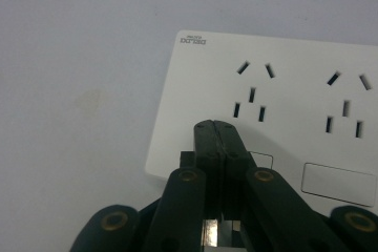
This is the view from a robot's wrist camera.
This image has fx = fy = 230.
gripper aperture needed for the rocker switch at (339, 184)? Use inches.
0.5 inches
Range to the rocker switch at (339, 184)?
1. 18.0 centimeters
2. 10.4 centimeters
2. 10.4 centimeters
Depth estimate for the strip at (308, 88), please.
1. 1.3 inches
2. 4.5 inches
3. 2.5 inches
2. 4.5 inches
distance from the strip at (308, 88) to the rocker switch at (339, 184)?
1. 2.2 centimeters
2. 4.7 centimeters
2. 4.7 centimeters
